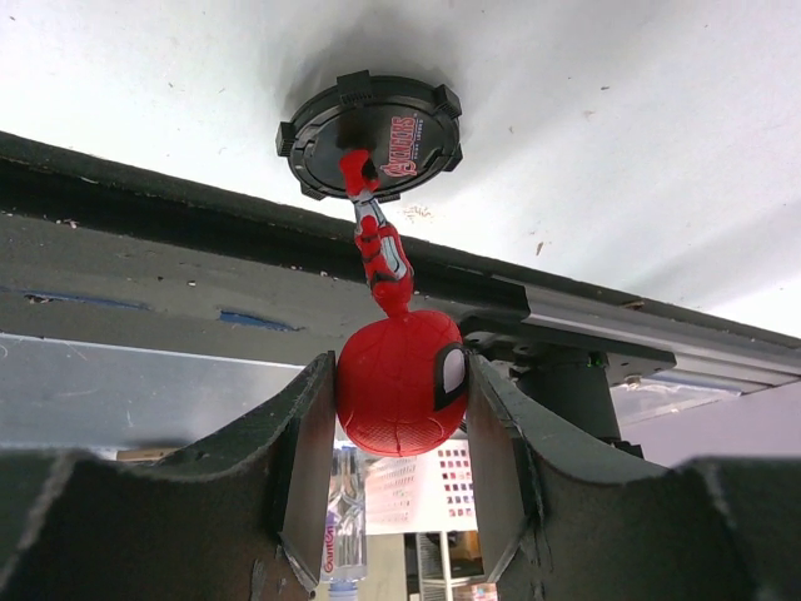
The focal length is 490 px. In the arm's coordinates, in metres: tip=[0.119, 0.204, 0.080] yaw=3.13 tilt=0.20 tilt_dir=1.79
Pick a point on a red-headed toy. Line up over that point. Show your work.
Red-headed toy: pixel (402, 368)
Going straight down, the gripper lands at: (402, 359)
Offset right in the picture ≈ 0.000 m
Offset up in the picture ≈ 0.017 m
Picture right, in the arm's axes = (cos(yaw), sin(yaw)) = (cos(3.13), sin(3.13)) = (-1.000, 0.012)
Picture up, in the arm's axes = (-sin(yaw), cos(yaw)) = (-0.012, -1.000)
Move = offset right * picture right + offset up * picture up = 0.000 * (-1.000, 0.012) + 0.017 * (-0.012, -1.000) = (0.000, -0.017) m
Target = tip + move = (0.119, 0.204) + (0.000, -0.017) = (0.119, 0.187) m
Length of the move = sqrt(0.000^2 + (-0.017)^2) = 0.017 m
Lined up to begin with (within 0.02 m)? 0.017 < 0.02, so yes
